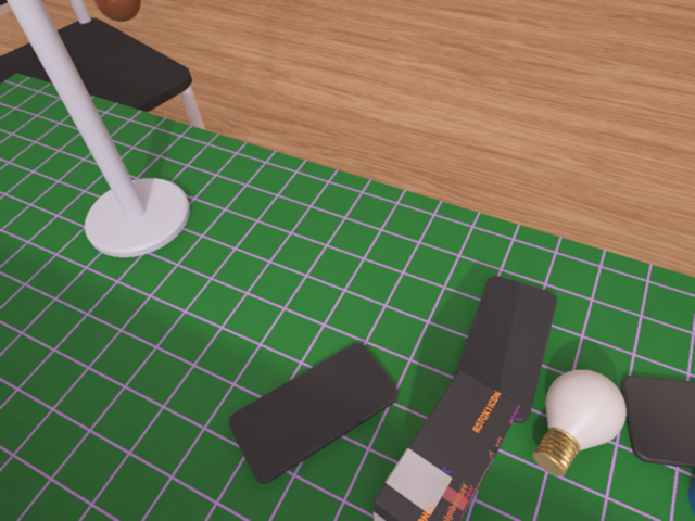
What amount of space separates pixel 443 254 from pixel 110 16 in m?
0.42

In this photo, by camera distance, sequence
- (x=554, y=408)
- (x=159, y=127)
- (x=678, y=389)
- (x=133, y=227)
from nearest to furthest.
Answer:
(x=554, y=408)
(x=678, y=389)
(x=133, y=227)
(x=159, y=127)

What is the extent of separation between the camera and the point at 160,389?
0.49 meters

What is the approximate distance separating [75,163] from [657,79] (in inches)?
72.03

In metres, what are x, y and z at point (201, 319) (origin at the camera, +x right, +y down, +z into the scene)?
(-0.148, 0.060, 0.533)

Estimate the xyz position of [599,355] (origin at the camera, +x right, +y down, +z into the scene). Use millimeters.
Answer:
(233, 88, 486)

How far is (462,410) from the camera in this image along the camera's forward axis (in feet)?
0.95

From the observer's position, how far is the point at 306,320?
1.725 feet

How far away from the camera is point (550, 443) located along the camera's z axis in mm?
403

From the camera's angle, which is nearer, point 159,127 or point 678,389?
point 678,389

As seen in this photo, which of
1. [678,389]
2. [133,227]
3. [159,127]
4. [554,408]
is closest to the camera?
[554,408]

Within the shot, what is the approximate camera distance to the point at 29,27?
0.43m

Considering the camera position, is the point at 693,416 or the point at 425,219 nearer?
the point at 693,416

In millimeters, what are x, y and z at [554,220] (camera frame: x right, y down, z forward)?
(551, -106, 1404)

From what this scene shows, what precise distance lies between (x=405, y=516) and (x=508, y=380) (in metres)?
0.24

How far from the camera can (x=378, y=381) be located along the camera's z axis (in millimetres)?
472

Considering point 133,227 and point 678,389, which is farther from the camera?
point 133,227

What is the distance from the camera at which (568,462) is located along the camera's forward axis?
0.40m

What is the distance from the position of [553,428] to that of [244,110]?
1.60 meters

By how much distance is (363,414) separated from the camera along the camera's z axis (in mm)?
454

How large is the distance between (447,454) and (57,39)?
44.9cm

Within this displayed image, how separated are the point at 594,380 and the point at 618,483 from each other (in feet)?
0.28

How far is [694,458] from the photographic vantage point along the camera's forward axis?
417mm
